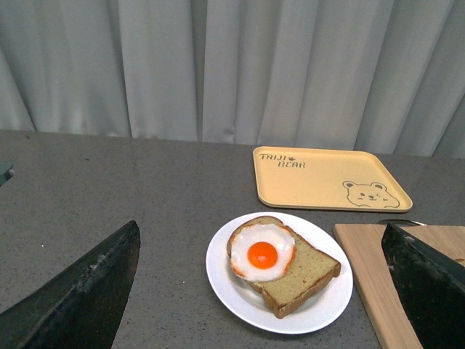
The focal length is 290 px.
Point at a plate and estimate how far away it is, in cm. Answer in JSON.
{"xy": [323, 308], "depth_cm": 35.6}
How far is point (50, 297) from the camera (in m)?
0.064
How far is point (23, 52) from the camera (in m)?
0.660
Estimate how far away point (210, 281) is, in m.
0.371
